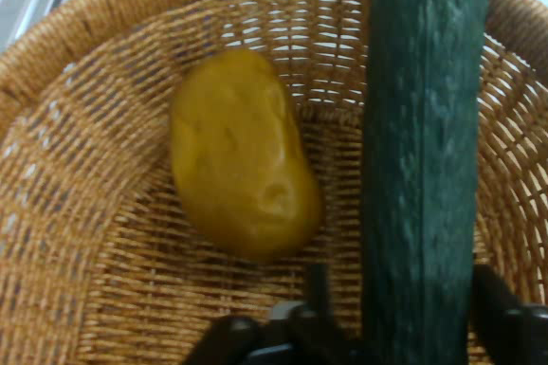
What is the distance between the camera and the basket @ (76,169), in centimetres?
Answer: Approximately 26.3 cm.
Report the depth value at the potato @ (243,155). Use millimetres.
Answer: Approximately 230 mm.
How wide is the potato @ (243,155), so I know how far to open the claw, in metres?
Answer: Approximately 0.055 m.
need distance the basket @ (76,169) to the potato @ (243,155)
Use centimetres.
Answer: Approximately 8.6 cm.
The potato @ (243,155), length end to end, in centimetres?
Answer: Approximately 9.1 cm.
